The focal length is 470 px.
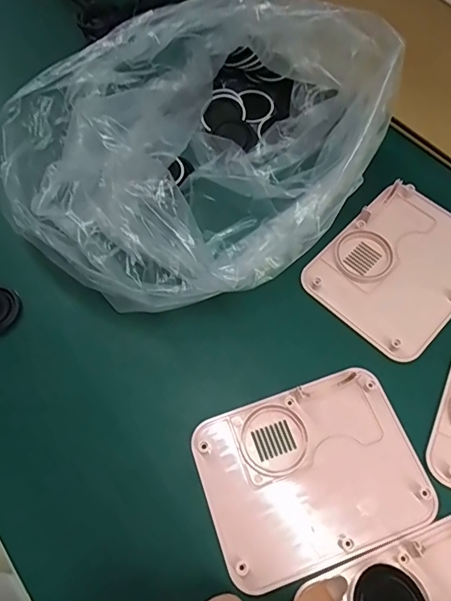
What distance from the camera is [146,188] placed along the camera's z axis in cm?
30.4

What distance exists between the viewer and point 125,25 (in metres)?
0.347

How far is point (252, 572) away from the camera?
0.857 ft

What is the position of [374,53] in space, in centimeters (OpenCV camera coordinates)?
(9.9, -16.4, 30.6)

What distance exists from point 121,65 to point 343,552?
37.1cm

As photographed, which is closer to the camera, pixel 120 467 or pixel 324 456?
pixel 324 456

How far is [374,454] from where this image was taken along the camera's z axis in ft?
0.937

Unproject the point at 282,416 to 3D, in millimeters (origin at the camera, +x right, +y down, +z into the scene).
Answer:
(36, 73, 297)

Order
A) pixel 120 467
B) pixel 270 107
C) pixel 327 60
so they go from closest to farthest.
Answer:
1. pixel 327 60
2. pixel 270 107
3. pixel 120 467

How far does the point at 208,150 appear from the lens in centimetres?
37.9

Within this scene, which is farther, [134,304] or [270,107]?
[270,107]

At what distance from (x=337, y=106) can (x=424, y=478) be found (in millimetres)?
261

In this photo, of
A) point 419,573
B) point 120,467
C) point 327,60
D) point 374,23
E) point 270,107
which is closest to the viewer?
point 419,573

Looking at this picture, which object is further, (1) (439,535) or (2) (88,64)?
(2) (88,64)

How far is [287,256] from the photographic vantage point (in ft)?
0.992

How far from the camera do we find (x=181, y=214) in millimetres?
313

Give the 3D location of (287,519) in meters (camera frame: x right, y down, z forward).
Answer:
(0.036, 0.126, 0.273)

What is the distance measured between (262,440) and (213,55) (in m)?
0.288

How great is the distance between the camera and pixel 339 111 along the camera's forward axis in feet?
1.136

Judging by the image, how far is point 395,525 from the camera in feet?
0.879

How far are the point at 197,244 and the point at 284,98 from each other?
7.53 inches

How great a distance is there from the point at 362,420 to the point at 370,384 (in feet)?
0.074
